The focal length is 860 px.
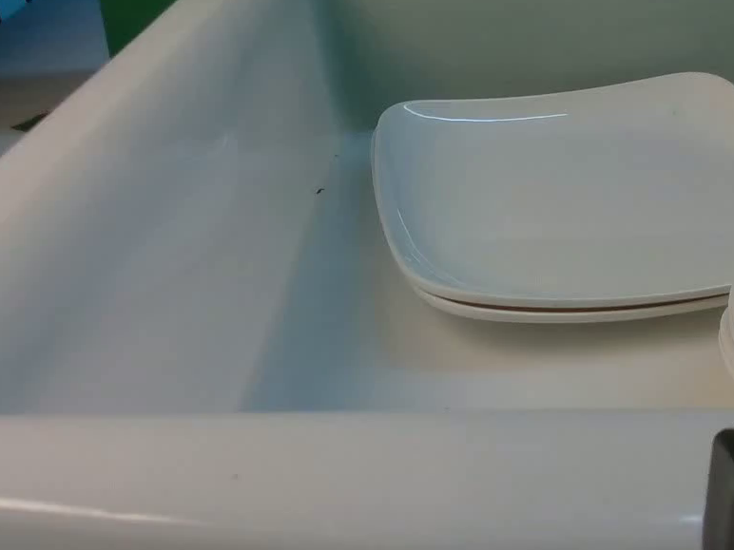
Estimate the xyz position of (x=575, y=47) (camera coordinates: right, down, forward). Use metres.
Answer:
(0.141, -0.155, 0.569)

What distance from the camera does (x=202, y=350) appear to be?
342 millimetres

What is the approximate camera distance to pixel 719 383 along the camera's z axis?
0.343m

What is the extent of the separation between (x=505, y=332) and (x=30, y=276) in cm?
21.2

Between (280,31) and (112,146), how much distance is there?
0.212 metres

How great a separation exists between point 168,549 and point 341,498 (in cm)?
2.9

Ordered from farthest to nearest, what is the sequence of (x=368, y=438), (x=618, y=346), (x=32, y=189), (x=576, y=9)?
1. (x=576, y=9)
2. (x=618, y=346)
3. (x=32, y=189)
4. (x=368, y=438)

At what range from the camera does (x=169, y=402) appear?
0.310 m

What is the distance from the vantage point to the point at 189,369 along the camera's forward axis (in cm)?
32.9

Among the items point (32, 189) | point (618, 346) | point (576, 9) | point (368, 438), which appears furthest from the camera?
point (576, 9)

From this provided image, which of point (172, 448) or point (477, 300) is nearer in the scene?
point (172, 448)

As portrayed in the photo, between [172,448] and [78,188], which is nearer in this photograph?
[172,448]

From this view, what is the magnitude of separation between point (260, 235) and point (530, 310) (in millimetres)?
137

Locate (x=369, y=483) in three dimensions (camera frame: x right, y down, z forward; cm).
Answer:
(0.0, 3.3, 13.9)

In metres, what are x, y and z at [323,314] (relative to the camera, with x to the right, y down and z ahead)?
(-0.021, 0.019, 0.420)

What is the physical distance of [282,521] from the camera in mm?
137

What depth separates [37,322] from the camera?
24.4cm

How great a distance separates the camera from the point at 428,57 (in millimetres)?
585

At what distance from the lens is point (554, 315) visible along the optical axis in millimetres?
368

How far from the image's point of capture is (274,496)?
0.140 meters

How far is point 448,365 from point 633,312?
0.275 ft

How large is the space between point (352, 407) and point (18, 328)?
0.153m

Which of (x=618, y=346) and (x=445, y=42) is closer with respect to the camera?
(x=618, y=346)
